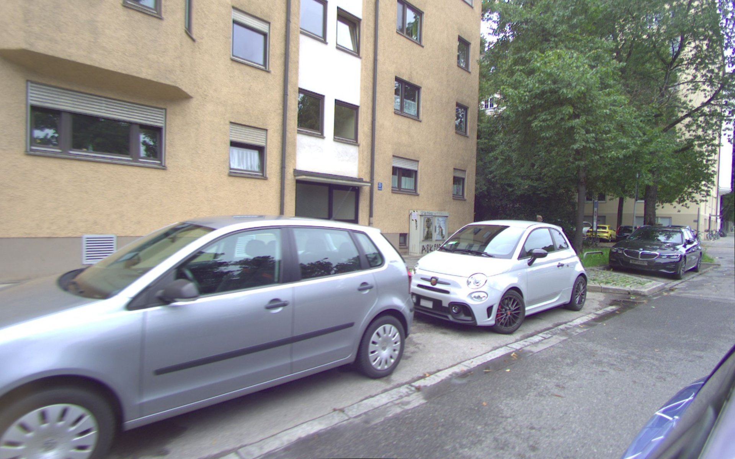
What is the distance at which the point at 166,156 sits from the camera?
843 centimetres

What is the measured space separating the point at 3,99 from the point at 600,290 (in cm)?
1225

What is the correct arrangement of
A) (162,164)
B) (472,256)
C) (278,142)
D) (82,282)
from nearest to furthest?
(82,282)
(472,256)
(162,164)
(278,142)

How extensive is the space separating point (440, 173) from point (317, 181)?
6.33 metres

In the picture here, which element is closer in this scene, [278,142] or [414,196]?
[278,142]

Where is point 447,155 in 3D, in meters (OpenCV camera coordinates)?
(3.58, -2.84, 16.00)

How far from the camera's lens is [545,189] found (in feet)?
71.4

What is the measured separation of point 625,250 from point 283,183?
1051cm

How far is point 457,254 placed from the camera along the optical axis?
5638mm

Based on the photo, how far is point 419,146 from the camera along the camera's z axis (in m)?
14.7

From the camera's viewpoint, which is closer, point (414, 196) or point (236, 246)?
point (236, 246)

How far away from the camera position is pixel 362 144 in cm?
1257

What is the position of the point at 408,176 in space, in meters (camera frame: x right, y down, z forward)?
(1.94, -1.97, 16.02)

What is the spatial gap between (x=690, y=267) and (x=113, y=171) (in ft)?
50.3

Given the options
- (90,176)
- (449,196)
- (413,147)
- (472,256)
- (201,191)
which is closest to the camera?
(472,256)

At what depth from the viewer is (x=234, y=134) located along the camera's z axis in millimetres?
9583

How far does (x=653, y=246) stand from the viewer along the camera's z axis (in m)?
11.0

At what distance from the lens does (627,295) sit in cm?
808

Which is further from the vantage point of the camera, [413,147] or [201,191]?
[413,147]

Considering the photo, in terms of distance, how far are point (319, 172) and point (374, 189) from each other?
2323 mm

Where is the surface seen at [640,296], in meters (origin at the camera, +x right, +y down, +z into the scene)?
(5.91, 1.46, 8.09)

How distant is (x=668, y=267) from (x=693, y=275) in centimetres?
137

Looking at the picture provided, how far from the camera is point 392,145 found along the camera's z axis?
13552 millimetres
